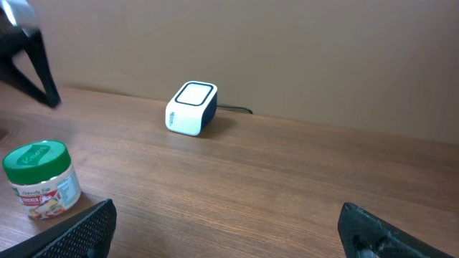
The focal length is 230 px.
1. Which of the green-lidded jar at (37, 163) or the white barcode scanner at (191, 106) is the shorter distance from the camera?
green-lidded jar
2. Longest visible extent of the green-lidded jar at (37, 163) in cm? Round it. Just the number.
10
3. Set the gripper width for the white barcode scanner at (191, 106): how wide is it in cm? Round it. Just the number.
11
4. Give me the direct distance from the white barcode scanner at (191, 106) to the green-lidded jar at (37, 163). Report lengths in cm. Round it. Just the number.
29
